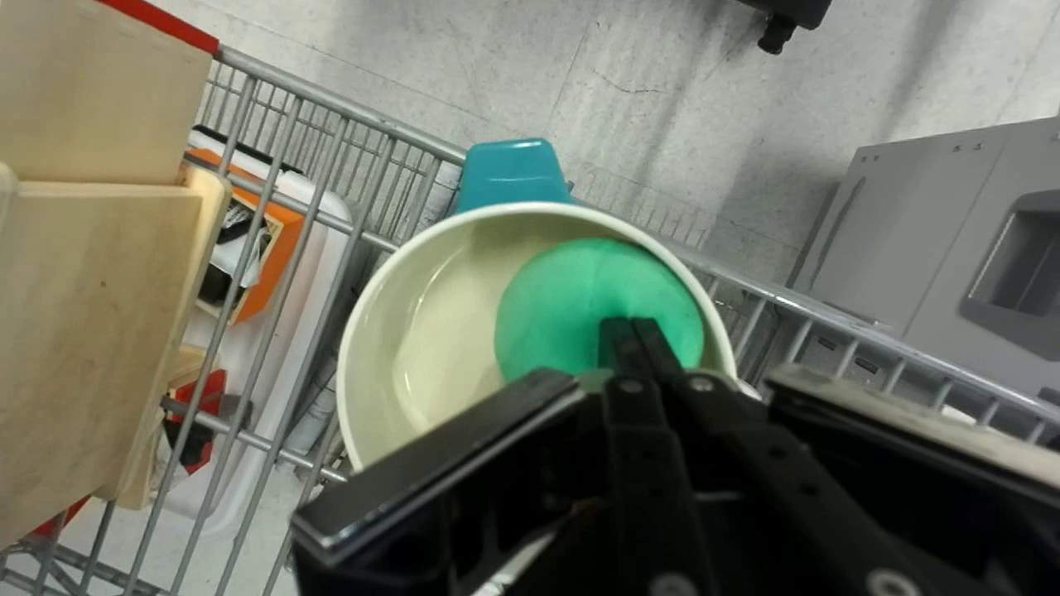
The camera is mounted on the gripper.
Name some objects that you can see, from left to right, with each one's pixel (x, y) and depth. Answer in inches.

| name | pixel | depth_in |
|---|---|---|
| wooden board | [92, 91] | 7.1 |
| wooden board | [98, 291] | 7.8 |
| white bowl | [416, 349] | 8.1 |

